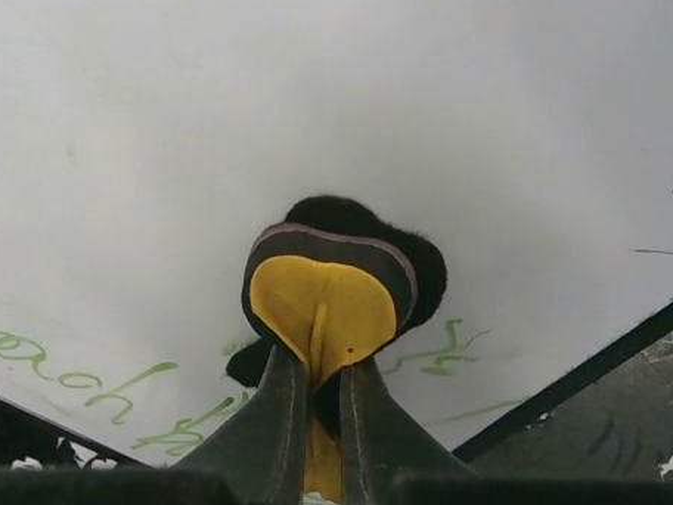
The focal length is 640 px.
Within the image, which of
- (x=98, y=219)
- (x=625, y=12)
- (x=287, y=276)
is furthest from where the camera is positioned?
(x=98, y=219)

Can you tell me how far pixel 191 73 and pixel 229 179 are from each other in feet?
0.075

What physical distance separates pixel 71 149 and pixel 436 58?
0.259 ft

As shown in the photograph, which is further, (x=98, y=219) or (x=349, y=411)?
(x=98, y=219)

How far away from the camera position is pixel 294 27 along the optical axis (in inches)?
4.38

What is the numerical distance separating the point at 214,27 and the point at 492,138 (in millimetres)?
53

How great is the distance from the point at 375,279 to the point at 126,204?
61 mm

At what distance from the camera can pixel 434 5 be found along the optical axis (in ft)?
0.346

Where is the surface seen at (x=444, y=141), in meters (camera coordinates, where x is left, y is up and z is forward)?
(-0.020, 0.021, 0.119)

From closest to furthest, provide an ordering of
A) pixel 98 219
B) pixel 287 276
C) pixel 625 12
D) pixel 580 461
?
pixel 625 12 < pixel 287 276 < pixel 98 219 < pixel 580 461

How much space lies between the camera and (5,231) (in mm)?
156

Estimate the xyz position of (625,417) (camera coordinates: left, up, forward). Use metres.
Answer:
(-0.096, -0.055, 0.211)

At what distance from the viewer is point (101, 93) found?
0.127m

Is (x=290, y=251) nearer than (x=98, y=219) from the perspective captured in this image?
Yes

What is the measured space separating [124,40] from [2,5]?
2.4cm

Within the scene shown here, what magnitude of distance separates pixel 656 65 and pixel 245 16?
0.069m

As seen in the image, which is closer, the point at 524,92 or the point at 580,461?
the point at 524,92

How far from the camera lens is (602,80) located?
0.108 meters

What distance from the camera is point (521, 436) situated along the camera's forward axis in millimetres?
218

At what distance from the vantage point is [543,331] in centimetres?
14.1

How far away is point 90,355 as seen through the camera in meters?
0.181

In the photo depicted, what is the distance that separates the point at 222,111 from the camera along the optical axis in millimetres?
124

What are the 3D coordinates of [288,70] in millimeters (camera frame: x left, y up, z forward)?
(9, 33, 116)
